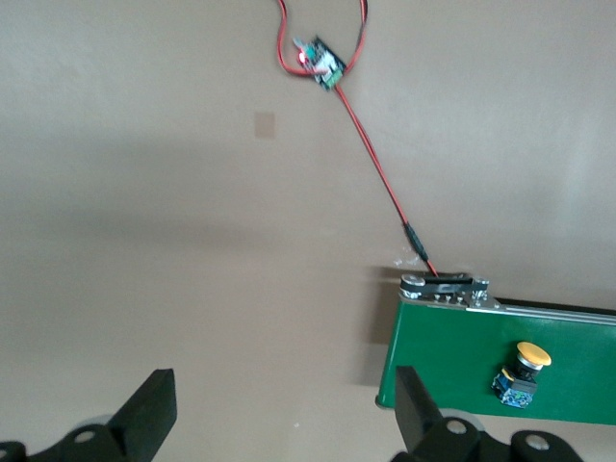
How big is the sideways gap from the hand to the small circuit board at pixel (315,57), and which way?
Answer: Looks like 14 millimeters to the right.
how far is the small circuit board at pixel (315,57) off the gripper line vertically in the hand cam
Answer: Moving 239 millimeters up aligns it.
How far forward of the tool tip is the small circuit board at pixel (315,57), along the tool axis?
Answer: Estimated 273 millimeters.
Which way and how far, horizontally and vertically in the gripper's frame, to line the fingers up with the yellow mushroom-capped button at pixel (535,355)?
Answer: Move 284 millimeters to the right and 109 millimeters down.
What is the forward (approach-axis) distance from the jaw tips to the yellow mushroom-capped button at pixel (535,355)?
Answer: 279 millimeters along the approach axis.
